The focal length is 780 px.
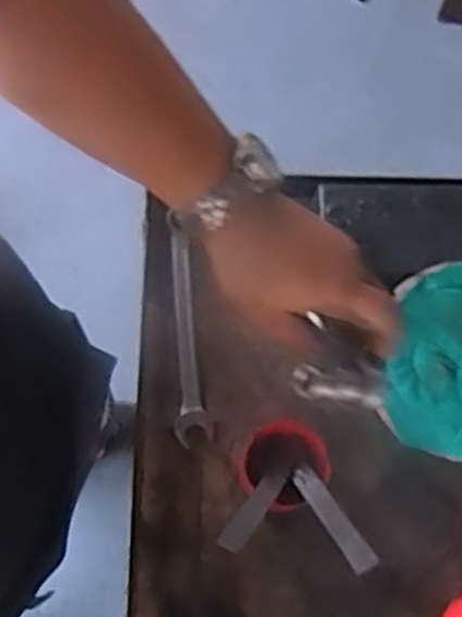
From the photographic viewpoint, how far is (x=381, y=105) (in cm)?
187.9

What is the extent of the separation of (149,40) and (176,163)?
71 mm

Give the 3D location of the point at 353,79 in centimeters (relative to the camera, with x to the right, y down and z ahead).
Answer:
(27.4, -51.8, 188.4)

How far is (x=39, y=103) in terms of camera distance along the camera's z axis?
484 millimetres

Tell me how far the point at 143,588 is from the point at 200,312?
22.9 centimetres

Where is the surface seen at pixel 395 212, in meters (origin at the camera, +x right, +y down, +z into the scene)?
(0.134, -0.077, 0.668)

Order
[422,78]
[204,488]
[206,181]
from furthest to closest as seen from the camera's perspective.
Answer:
[422,78] > [204,488] > [206,181]

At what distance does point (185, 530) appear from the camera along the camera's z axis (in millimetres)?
591

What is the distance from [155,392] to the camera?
0.63 metres

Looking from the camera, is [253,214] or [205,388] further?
[205,388]

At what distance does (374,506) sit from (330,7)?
1495mm

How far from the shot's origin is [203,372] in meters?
0.65

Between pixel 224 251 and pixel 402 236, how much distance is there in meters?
0.21

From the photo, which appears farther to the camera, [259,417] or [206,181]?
[259,417]

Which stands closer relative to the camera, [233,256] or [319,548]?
[233,256]

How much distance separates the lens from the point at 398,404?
2.150ft

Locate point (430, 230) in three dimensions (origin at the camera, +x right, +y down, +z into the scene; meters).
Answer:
(0.159, -0.060, 0.657)

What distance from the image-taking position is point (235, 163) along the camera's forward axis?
489 mm

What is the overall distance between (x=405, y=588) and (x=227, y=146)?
14.16 inches

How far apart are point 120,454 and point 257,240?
40.59 inches

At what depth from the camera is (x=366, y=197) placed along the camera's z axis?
2.217 feet

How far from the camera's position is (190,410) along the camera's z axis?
0.63 m

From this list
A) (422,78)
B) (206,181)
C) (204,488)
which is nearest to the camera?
(206,181)
